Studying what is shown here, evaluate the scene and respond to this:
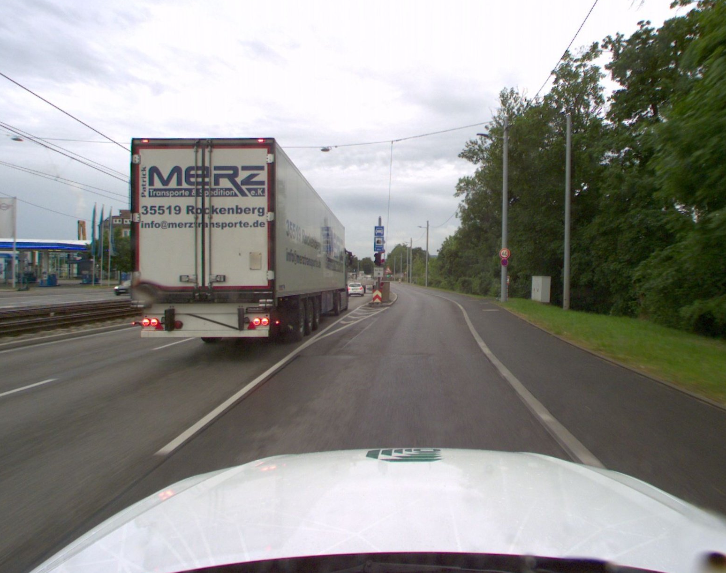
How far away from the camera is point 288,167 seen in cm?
956

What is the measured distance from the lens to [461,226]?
184 ft

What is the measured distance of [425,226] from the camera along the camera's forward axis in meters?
75.4

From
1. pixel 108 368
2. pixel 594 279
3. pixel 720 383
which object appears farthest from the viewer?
pixel 594 279

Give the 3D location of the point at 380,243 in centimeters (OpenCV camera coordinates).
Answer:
(117, -257, 2723)

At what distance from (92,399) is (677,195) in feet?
42.9

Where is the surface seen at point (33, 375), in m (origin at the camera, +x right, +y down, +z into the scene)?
(-5.43, 1.44, 8.05)

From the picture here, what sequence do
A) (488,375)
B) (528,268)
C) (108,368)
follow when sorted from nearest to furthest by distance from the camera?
(488,375), (108,368), (528,268)

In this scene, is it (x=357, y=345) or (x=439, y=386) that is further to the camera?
(x=357, y=345)

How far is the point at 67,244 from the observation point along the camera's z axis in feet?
211

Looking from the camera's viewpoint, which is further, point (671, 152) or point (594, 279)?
point (594, 279)

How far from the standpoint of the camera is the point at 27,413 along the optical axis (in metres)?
5.68

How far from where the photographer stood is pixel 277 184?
768 cm

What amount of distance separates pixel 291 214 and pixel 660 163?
8950 mm

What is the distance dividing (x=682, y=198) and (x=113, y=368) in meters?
13.3

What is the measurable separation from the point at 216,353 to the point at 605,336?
887cm

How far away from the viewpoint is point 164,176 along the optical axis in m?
7.73

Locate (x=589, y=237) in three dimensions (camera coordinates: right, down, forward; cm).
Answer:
(1343, -282, 2572)

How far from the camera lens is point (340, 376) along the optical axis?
727 centimetres

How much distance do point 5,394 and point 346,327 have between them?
9.11m

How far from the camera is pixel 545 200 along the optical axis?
28717 millimetres

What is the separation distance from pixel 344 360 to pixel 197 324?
8.77 ft

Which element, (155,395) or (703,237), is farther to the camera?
(703,237)
